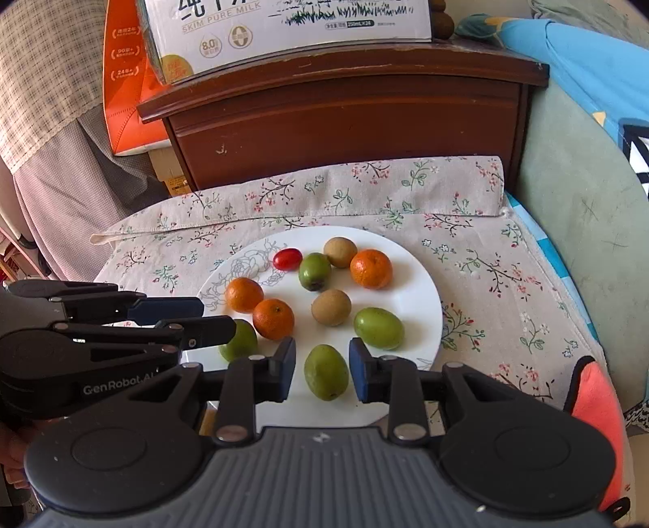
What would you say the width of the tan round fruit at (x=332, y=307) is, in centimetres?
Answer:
About 2.9 centimetres
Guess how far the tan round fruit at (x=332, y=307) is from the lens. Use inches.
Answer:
About 8.5 inches
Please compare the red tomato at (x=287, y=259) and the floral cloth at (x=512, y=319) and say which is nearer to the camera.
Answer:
The floral cloth
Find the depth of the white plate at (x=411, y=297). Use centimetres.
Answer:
About 22.9 centimetres
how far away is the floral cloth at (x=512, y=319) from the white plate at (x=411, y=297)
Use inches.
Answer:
About 3.6 inches
